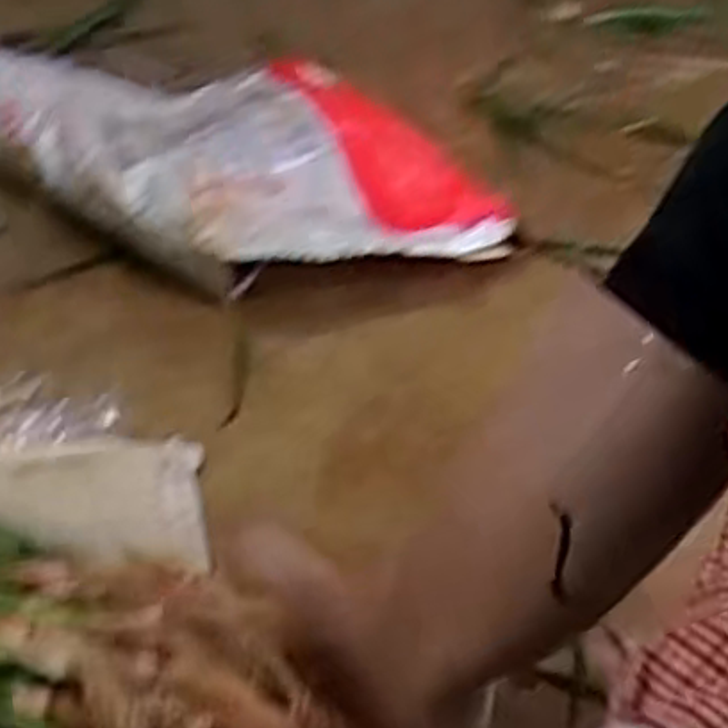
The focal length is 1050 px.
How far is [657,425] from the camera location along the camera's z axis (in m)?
0.57

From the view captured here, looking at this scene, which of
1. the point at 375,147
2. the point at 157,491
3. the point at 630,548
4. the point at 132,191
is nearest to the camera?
the point at 630,548

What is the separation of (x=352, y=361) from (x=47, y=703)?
2.000 ft

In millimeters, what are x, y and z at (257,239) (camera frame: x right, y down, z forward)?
(-108, -124, 1081)

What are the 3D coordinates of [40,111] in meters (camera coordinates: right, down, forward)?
(-0.374, -0.289, 1.235)

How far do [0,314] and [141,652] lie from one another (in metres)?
0.60

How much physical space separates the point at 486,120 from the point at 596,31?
581mm

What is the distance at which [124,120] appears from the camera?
1.25m

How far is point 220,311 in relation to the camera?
1128 mm

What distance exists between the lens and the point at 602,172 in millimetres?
1530

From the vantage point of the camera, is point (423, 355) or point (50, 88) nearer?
point (423, 355)

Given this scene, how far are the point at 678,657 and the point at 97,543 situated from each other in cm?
57.3

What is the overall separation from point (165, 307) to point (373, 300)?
0.734 feet

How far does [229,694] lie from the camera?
0.57 metres

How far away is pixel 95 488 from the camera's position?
0.85 m

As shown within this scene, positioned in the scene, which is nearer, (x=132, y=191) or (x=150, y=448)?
(x=150, y=448)

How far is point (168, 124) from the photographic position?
1290 millimetres

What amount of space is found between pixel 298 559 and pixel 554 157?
89.3cm

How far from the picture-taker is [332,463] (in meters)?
0.95

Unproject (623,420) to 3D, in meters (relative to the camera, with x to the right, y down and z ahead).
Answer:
(0.137, 0.031, 0.568)

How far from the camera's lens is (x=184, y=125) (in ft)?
4.24

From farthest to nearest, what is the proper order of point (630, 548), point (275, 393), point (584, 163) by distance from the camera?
point (584, 163) → point (275, 393) → point (630, 548)

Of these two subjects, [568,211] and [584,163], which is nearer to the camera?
[568,211]
